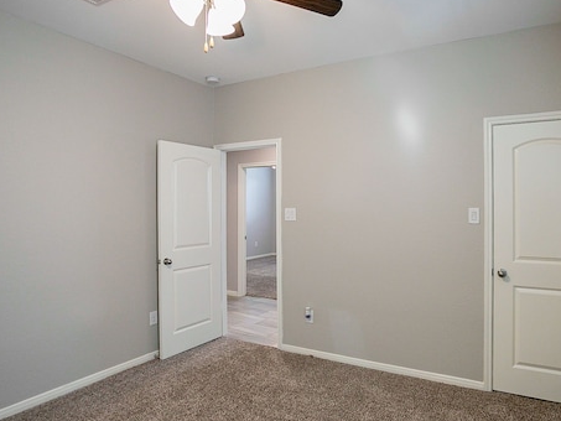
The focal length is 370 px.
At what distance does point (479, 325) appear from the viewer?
2636mm

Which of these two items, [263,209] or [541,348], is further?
[263,209]

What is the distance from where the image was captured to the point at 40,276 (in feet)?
9.30

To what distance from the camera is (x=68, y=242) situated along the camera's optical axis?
300 cm

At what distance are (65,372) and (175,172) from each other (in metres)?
1.80

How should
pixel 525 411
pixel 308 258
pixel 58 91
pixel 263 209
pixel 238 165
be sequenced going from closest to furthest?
pixel 525 411, pixel 58 91, pixel 308 258, pixel 238 165, pixel 263 209

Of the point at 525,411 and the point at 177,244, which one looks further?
the point at 177,244

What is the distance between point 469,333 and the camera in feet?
8.77

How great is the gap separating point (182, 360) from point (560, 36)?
392cm

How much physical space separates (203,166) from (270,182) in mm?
6787

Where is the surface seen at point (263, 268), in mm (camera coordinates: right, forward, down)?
(-359, 8732, 1335)

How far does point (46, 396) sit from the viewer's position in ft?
9.32

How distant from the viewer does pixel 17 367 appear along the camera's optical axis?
8.91 feet

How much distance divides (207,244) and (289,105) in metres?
1.61

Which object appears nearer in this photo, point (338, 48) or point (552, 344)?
point (552, 344)

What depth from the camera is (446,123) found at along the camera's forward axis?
9.10 ft

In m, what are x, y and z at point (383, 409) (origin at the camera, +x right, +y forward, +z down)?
(0.70, 2.44, 1.35)

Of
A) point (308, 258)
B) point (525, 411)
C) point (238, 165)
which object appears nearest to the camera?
point (525, 411)

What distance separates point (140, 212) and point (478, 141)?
2874 millimetres

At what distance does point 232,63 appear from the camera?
344 cm

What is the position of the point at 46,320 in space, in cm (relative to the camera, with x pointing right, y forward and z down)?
(-164, 286, 78)

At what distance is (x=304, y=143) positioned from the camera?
3.50 m

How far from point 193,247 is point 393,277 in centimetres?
194
